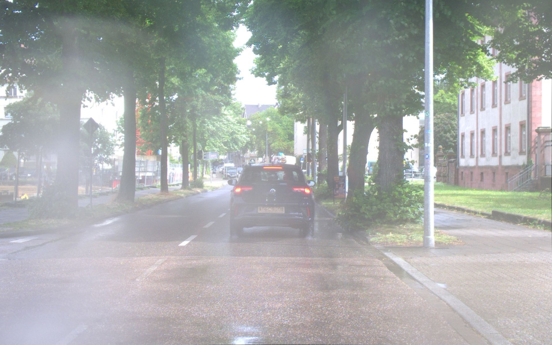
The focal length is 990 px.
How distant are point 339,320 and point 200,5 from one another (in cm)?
2767

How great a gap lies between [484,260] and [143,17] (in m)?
24.2

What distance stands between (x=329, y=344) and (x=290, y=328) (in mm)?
974

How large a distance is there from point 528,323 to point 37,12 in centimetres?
2109

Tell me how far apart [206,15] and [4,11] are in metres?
9.36

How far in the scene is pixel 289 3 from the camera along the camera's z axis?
37.1 metres

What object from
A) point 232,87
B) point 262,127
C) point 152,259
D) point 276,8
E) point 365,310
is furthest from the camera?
point 232,87

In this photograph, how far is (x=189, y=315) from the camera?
31.5ft

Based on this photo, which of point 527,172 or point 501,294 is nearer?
point 501,294

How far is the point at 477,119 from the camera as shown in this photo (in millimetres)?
75721

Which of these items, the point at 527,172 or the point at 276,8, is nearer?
the point at 276,8

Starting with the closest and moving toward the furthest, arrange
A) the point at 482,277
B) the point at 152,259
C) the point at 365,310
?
1. the point at 365,310
2. the point at 482,277
3. the point at 152,259

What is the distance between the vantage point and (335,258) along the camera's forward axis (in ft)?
64.1

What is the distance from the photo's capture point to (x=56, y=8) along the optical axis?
26.6m

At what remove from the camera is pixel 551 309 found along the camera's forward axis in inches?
384

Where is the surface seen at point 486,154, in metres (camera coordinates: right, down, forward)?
(15.65, -1.09, 72.60)

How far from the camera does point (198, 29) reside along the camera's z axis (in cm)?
3550

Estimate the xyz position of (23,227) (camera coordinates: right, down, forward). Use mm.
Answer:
(-5710, 1327, 22414)

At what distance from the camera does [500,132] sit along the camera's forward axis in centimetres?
6831

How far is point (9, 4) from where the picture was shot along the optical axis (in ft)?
90.9

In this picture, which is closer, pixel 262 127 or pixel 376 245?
pixel 376 245

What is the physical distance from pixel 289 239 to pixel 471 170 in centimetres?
6085

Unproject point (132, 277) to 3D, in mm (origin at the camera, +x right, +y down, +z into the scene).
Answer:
(-1810, 1367, 12553)
